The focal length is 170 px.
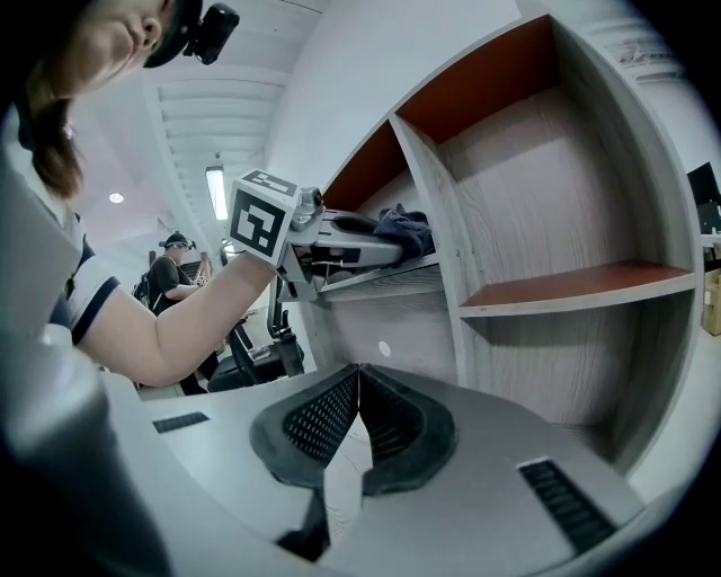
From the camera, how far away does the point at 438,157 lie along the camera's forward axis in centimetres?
22.3

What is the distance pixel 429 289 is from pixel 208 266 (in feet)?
14.712

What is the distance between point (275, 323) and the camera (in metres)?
0.839

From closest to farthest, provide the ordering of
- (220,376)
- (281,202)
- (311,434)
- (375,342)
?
(311,434) < (281,202) < (375,342) < (220,376)

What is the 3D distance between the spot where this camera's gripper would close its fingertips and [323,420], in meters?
0.041

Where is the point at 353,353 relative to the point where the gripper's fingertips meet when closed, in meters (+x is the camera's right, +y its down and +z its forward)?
(-0.031, 0.222, 0.529)

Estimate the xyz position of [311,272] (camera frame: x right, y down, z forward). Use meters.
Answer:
(-0.063, -0.013, 0.203)

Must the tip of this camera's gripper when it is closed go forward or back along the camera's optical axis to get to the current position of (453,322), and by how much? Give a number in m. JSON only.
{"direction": "forward", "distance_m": 0.069}

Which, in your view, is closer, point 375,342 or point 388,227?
point 388,227

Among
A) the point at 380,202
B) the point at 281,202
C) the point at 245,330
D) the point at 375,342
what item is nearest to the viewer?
the point at 281,202

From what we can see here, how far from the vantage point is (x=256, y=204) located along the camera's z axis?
12.7 centimetres

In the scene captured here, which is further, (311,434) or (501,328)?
(501,328)

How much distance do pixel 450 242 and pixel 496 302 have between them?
83 mm

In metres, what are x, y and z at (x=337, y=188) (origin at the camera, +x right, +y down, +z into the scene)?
(-0.056, -0.207, 0.344)

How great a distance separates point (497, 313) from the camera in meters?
0.138

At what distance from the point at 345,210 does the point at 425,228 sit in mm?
322

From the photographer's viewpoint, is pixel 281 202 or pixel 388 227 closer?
pixel 281 202

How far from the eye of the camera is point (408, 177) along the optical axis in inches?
12.68

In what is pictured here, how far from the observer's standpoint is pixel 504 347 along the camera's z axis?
22.7cm

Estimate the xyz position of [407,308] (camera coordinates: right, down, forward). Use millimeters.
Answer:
(105, 60, 392)

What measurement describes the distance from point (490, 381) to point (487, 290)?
17.5cm

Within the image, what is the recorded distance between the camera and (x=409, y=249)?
20.1cm

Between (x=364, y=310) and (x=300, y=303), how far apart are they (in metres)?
0.289

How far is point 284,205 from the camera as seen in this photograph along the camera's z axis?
12.8cm

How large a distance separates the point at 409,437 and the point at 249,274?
0.849 feet

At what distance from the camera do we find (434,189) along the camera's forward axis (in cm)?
18.3

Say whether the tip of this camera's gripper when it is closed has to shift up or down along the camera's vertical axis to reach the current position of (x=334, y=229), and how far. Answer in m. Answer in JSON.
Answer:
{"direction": "up", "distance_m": 0.113}
